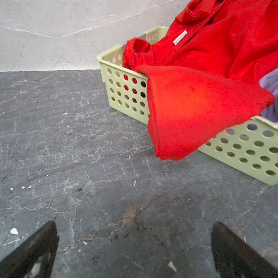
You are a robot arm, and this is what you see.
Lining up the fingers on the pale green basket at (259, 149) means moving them 0.139 m right and 0.000 m up.
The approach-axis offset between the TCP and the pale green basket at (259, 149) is 0.086 m.
